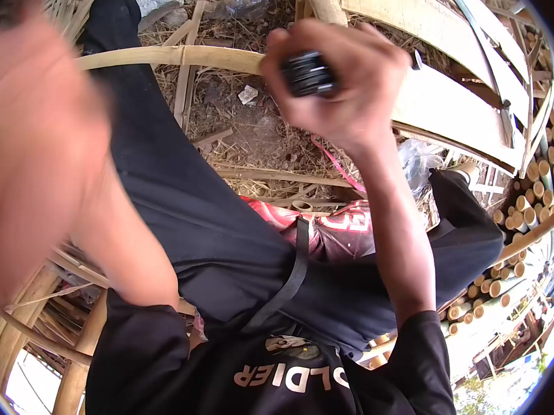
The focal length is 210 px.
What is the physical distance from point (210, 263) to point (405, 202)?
244 mm

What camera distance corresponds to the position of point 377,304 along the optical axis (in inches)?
12.11

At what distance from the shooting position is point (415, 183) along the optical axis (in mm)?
622

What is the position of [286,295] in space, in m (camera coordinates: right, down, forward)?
(0.015, 0.126, 0.285)

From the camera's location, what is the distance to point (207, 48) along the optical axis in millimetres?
164

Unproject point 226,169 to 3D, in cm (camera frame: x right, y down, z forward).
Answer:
(-14.0, -10.6, 57.2)

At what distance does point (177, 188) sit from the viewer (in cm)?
23.6

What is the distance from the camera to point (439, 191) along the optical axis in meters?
0.499

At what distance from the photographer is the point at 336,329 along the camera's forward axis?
32.2 cm

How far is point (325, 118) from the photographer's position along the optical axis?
0.124 meters

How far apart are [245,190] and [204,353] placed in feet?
1.471

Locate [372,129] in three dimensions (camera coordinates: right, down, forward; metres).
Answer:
(0.067, -0.053, 0.129)

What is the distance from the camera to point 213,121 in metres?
0.532

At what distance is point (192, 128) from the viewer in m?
0.523
